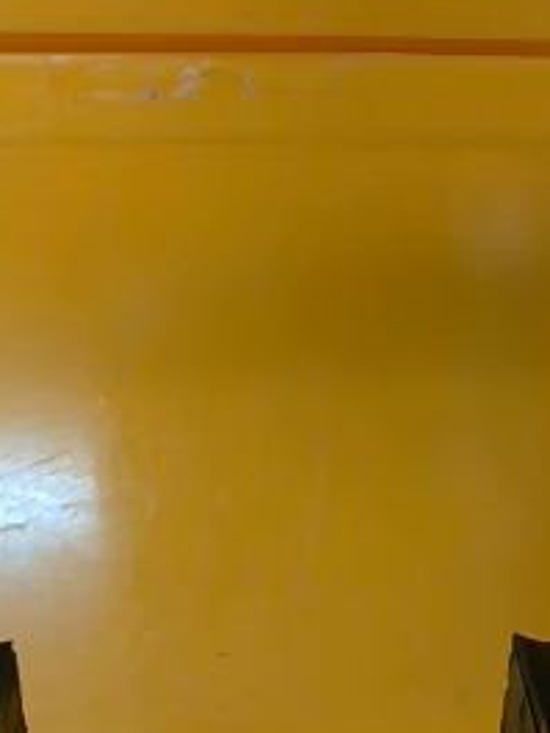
1. Depth of the spot at (352, 352) from the viewer? Answer in a sentence.
The spot at (352, 352) is at a depth of 26.7 centimeters.
2. I'd like the distance from the camera to the spot at (468, 327). Answer in a sentence.
The camera's distance to the spot at (468, 327) comes out to 26.7 centimeters.
3. Which is closest to the camera between the spot at (388, 308) and the spot at (111, 654)? Answer in a sentence.
Of the two, the spot at (388, 308) and the spot at (111, 654), the one nearest the camera is the spot at (388, 308).
4. what is distance between the spot at (352, 352) and the spot at (543, 247)
Answer in a sentence.
The distance from the spot at (352, 352) to the spot at (543, 247) is 5.2 centimeters.
5. distance camera the spot at (134, 435)
Answer in a sentence.
The spot at (134, 435) appears at a camera distance of 27.2 centimeters.
6. For this image, is the spot at (543, 247) less than 10 centimeters away from the camera? Reply YES or NO.
NO
